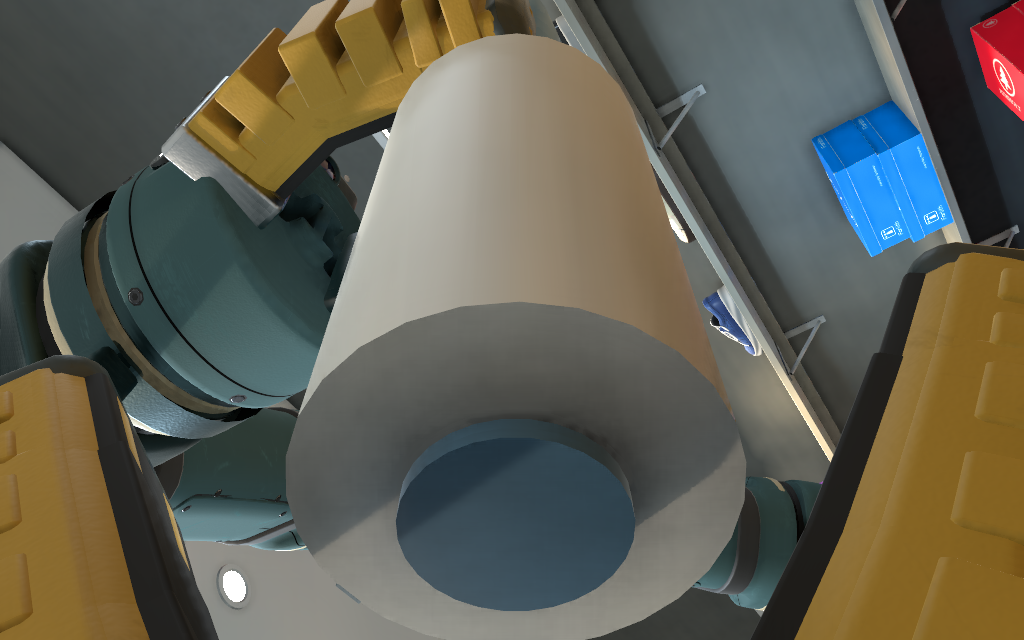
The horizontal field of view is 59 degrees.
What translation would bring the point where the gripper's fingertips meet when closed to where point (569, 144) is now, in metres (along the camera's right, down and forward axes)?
(0.009, -0.037, 0.011)

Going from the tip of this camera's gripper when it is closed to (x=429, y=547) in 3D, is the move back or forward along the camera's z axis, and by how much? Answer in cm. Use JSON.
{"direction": "back", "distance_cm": 1.7}

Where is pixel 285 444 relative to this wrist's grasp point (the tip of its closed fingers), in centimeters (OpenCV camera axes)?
(-10.2, 4.4, 29.6)

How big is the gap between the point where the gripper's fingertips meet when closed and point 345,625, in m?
2.739

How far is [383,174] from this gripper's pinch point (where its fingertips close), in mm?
47

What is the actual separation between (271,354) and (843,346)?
2.897m

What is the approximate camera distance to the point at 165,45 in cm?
219.0

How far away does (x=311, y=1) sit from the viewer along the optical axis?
2140 mm

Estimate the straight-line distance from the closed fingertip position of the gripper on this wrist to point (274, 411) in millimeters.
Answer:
336

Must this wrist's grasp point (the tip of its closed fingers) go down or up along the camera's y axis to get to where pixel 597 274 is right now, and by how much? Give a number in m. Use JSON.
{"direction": "up", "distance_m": 0.017}

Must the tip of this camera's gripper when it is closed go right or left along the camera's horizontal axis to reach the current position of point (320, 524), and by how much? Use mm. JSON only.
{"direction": "left", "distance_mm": 22}

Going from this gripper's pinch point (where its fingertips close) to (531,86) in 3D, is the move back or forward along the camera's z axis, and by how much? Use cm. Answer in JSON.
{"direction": "forward", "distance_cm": 3.0}

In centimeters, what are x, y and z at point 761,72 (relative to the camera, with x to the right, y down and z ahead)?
(63.2, -62.7, 230.0)

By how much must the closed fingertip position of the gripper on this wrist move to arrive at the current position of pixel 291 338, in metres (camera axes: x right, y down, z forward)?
(-0.050, -0.008, 0.093)

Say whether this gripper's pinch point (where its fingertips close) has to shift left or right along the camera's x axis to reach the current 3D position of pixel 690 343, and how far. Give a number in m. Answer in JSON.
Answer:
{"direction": "right", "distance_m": 0.020}

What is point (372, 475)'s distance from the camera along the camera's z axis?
3.99 inches

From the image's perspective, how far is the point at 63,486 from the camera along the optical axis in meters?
0.092

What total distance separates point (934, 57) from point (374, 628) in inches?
88.37

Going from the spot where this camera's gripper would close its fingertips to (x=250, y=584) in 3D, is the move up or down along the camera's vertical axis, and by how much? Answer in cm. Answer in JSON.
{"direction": "down", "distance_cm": 68.3}

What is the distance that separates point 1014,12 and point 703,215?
0.876 meters
